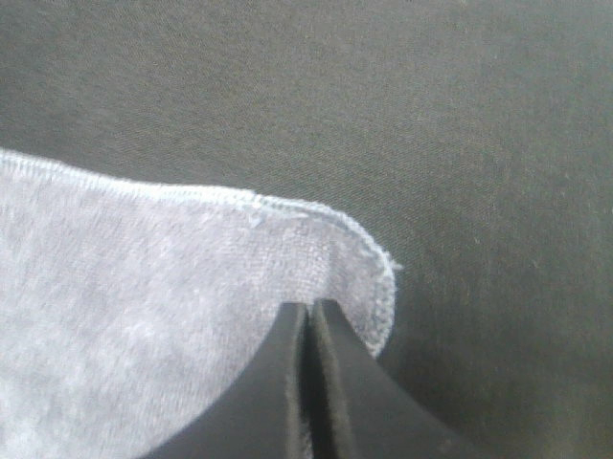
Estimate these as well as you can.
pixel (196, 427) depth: 67 mm
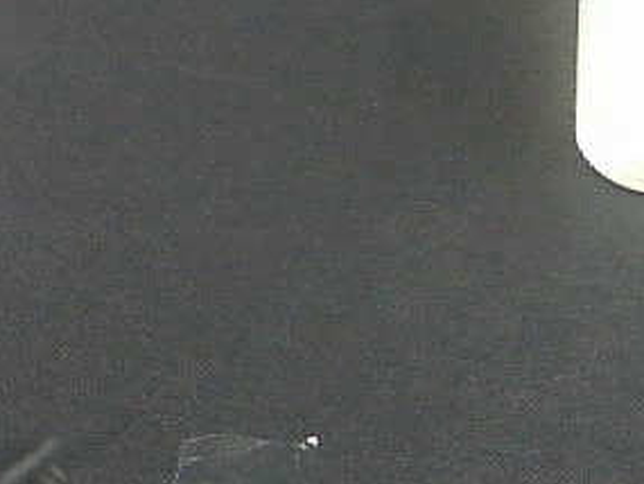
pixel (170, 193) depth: 456 mm
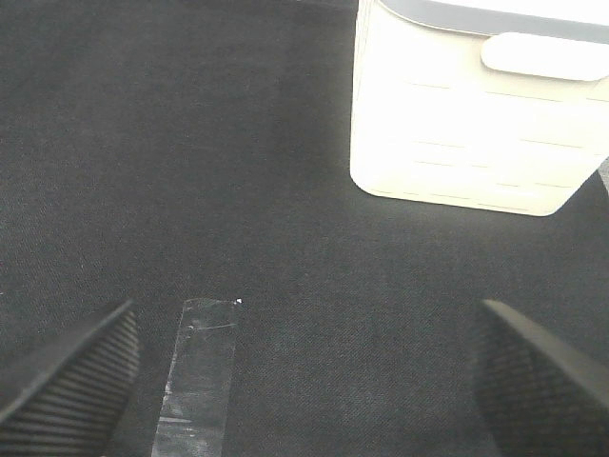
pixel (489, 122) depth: 374 mm
